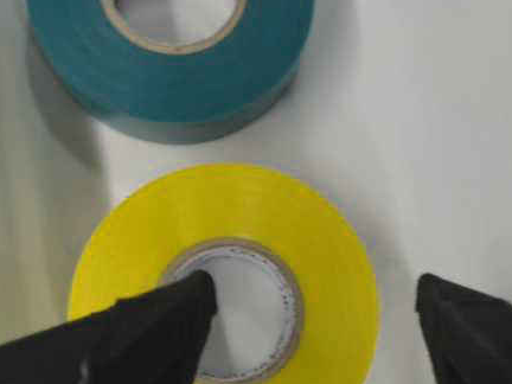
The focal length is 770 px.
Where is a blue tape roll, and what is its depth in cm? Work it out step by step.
Location: (157, 95)
Edges: (45, 56), (299, 56)
Span in the image = 299 - 45 = 254 px
Real span ≈ 6.3 cm
Depth = focal length × real span / span in the image = 770 × 6.3 / 254 = 19.1 cm
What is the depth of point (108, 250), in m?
0.185
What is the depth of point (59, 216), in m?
0.201
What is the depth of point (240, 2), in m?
0.201
